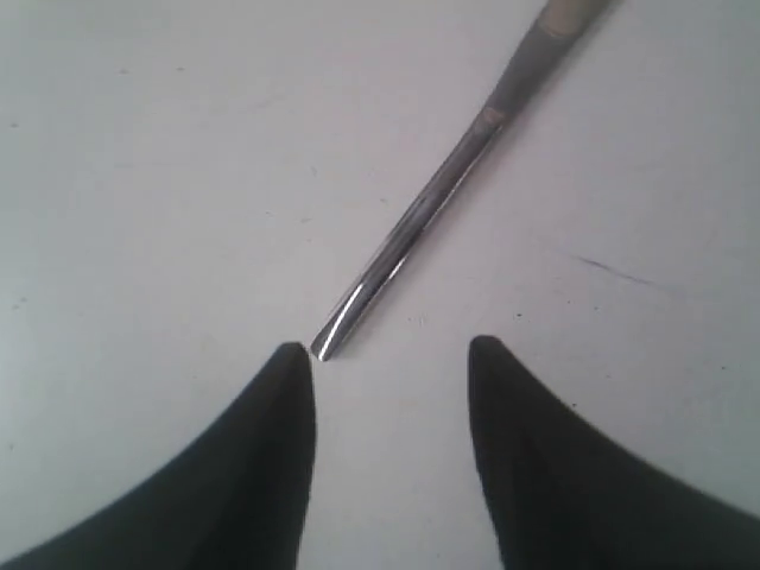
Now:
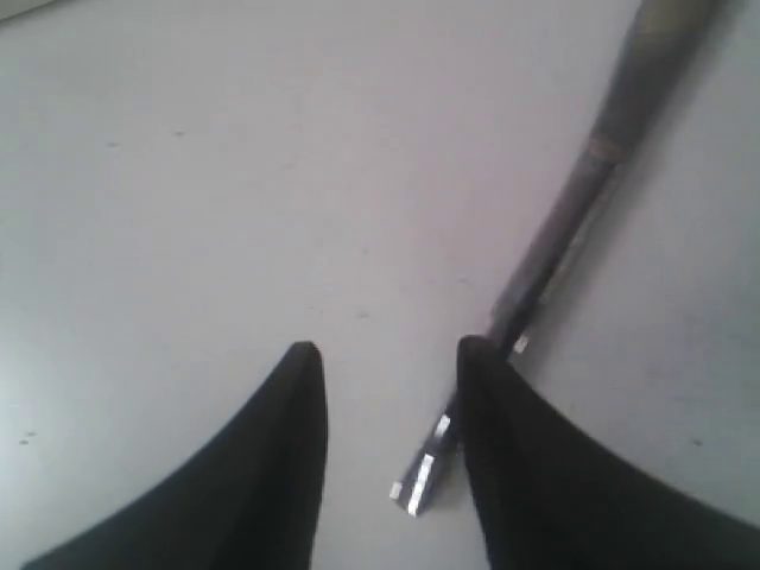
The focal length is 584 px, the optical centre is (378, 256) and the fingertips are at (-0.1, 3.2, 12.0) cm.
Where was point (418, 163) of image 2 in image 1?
[355, 113]
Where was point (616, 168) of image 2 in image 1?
[500, 128]
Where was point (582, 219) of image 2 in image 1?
[467, 166]
